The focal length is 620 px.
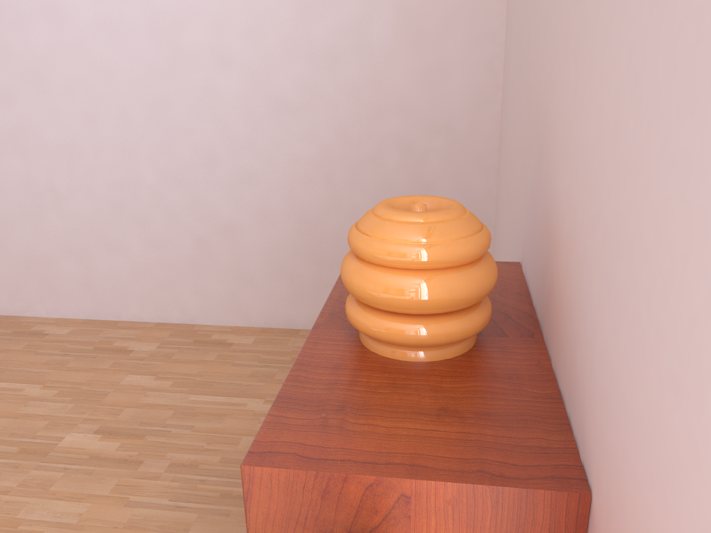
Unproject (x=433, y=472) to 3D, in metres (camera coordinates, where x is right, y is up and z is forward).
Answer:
(0.09, -0.24, 0.73)

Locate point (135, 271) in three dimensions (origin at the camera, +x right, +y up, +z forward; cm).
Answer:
(-94, -2, 262)

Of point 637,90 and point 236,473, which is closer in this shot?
point 637,90

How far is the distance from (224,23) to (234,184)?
59cm

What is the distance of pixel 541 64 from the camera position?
1.20 meters

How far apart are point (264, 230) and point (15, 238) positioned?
3.66 feet

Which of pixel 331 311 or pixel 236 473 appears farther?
pixel 236 473

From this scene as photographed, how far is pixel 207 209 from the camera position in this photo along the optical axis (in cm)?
248

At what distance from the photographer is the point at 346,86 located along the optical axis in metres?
2.24

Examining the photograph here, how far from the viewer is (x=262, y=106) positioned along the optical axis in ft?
7.58

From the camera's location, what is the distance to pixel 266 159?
2374 mm

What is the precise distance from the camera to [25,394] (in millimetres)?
2130

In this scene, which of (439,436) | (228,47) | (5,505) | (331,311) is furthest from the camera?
(228,47)

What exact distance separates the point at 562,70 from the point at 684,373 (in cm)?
66

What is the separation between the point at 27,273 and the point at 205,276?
823 mm

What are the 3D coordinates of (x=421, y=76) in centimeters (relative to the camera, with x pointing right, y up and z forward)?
(23, 68, 219)

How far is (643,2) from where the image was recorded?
0.56 metres

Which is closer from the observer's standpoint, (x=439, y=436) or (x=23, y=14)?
(x=439, y=436)

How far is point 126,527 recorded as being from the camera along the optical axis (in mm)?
1515

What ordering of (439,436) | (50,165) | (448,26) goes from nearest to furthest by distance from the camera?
(439,436) → (448,26) → (50,165)

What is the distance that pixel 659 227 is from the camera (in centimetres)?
49

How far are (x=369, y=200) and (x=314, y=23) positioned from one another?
666 millimetres

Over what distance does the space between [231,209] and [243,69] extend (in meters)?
0.54
